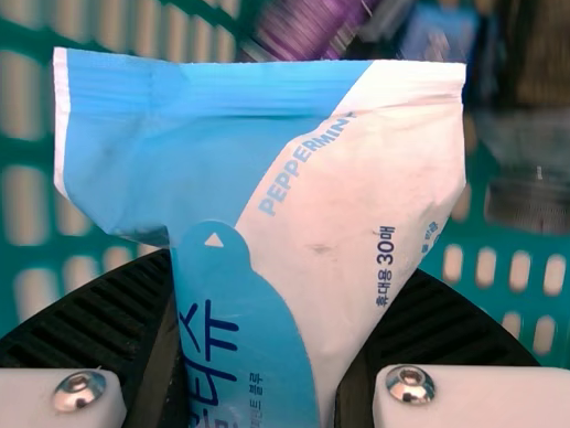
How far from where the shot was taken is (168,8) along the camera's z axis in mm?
185

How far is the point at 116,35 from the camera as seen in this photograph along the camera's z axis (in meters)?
0.162

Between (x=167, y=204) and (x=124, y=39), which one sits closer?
(x=167, y=204)

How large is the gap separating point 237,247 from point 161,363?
26 millimetres

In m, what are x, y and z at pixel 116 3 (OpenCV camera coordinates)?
(-0.062, -0.077, 0.160)

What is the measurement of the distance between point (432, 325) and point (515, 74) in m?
0.127

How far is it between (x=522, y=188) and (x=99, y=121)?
0.164 m

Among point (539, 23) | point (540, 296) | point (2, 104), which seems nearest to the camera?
point (2, 104)

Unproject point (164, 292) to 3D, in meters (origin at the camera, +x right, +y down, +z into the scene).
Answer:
(-0.028, 0.018, 0.101)

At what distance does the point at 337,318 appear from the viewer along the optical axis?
3.24 inches

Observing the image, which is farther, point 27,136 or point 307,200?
point 27,136

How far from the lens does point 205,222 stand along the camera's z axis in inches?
3.40

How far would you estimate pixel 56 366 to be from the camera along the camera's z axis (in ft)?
0.258

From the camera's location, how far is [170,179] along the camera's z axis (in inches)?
3.65

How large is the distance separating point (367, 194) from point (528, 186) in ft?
0.420

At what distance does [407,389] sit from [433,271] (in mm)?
192

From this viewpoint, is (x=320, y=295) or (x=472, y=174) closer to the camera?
(x=320, y=295)

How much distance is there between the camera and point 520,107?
0.164 m

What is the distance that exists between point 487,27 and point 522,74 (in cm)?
3.4

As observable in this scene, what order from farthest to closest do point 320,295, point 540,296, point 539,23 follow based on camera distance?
1. point 540,296
2. point 539,23
3. point 320,295

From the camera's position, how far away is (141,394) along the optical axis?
74mm

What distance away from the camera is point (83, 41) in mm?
149

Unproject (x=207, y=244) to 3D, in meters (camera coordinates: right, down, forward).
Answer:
(-0.015, 0.006, 0.086)
